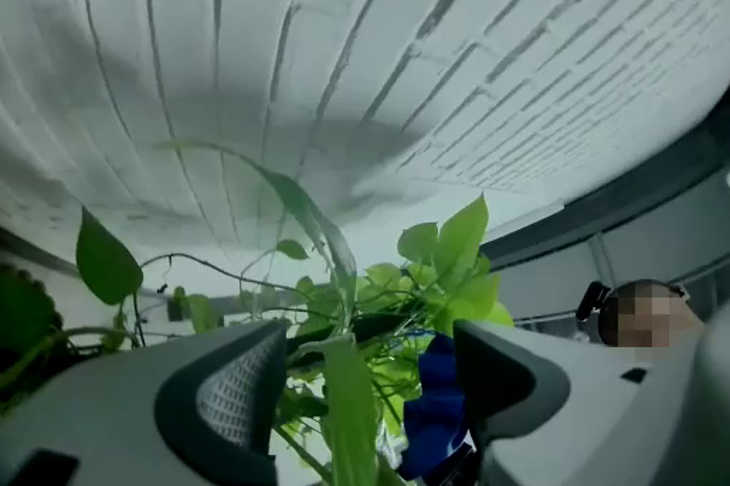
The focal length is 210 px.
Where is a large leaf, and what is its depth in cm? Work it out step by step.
Pixel: (459, 235)
Opposite edges: (444, 288), (471, 203)
Span in pixels = sqrt((471 - 444)^2 + (288 - 203)^2) = 89 px
Actual span ≈ 19.0 cm
Depth = focal length * actual span / span in pixels = 210 * 19.0 / 89 = 44.8 cm
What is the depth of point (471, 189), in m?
0.672
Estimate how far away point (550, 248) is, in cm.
182.4
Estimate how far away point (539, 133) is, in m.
0.430
